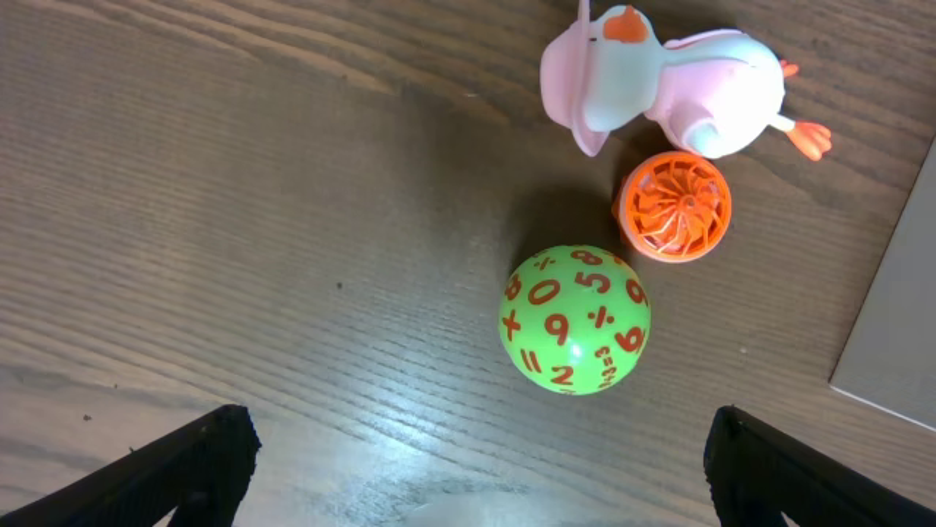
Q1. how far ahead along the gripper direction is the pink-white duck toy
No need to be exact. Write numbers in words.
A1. Five inches.

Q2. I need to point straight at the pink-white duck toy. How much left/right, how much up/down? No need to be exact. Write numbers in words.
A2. Right four inches, then up two inches.

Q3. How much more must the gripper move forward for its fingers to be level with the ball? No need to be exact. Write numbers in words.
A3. Three inches.

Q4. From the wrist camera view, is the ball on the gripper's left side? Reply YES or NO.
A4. NO.

